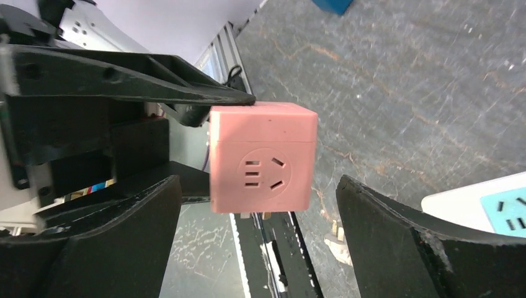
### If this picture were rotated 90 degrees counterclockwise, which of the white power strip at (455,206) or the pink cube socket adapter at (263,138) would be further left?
The pink cube socket adapter

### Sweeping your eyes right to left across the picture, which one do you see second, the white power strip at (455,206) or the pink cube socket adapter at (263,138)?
The pink cube socket adapter

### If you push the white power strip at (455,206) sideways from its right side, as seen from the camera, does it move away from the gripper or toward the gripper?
Toward the gripper

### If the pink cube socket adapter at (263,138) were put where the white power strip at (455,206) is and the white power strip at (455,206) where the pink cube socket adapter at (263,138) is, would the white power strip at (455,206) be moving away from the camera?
No

